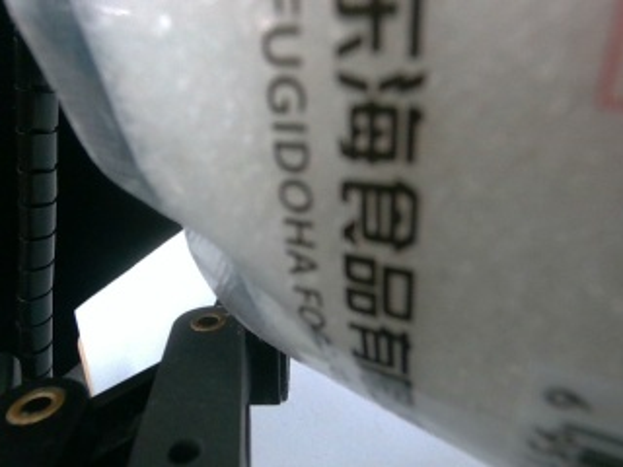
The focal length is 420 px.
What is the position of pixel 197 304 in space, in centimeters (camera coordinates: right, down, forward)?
(-9.0, 5.6, 33.5)

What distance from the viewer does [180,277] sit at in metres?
0.371

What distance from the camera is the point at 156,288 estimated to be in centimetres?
37.3

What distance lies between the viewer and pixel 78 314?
0.401 m

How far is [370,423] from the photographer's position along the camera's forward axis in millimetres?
215

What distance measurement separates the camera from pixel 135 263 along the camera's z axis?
0.423 metres

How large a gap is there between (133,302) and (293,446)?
0.217 m

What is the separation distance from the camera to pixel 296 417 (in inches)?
9.24

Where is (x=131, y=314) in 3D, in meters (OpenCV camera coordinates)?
(-0.155, 0.069, 0.364)

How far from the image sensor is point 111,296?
0.393m

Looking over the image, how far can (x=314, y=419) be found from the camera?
9.06 inches

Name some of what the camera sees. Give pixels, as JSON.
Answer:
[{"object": "granule-filled bag", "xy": [452, 195]}]
